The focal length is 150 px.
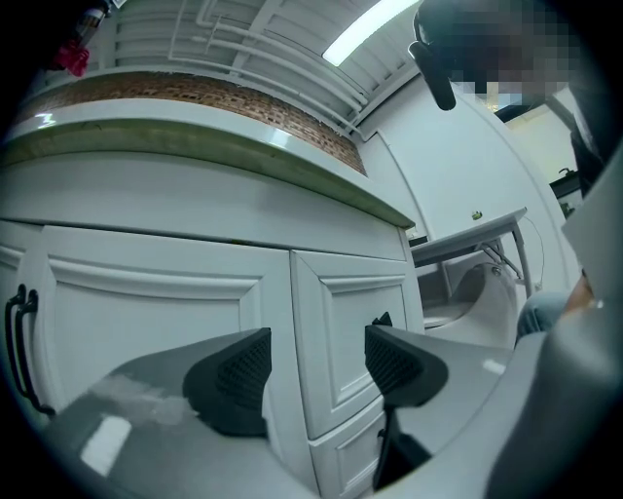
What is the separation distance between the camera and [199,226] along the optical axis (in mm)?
111

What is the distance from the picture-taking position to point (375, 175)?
4.755 ft

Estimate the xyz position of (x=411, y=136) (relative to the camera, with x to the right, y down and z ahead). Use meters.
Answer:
(0.982, -1.156, 1.102)

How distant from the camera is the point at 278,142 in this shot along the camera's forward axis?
0.461 feet

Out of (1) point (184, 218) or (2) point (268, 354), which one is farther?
(1) point (184, 218)

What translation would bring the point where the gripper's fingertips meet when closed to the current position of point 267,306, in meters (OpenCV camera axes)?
(-0.051, -0.003, 0.016)

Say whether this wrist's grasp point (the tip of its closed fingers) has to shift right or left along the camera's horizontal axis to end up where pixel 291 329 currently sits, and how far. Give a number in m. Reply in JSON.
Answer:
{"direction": "left", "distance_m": 0.030}

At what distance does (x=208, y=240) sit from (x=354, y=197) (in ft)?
0.704

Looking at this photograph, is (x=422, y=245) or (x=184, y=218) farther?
(x=422, y=245)

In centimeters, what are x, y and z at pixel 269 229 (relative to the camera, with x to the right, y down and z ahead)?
(-4.7, -2.3, 15.0)

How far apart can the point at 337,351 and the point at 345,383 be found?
48mm

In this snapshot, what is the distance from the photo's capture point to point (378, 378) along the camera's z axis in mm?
66

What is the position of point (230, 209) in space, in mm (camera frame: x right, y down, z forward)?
(-84, -42, 132)

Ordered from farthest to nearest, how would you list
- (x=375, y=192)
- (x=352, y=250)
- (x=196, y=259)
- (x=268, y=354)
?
1. (x=375, y=192)
2. (x=352, y=250)
3. (x=196, y=259)
4. (x=268, y=354)

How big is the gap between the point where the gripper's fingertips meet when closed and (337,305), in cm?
6.5

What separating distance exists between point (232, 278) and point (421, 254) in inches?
28.07

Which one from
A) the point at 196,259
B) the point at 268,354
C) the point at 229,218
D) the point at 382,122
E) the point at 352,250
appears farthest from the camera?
the point at 382,122

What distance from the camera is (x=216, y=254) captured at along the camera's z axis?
114 mm

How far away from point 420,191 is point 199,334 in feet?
4.990

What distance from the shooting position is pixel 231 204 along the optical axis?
0.440ft

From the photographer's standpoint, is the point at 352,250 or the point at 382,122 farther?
the point at 382,122

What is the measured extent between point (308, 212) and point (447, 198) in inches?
52.00

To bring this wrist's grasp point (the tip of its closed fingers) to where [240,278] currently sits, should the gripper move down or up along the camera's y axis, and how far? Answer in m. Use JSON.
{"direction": "up", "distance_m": 0.029}

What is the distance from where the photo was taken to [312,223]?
0.616ft

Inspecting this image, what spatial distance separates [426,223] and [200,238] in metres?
1.359

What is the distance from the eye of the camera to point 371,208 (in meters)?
0.264

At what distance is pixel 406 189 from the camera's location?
1166 millimetres
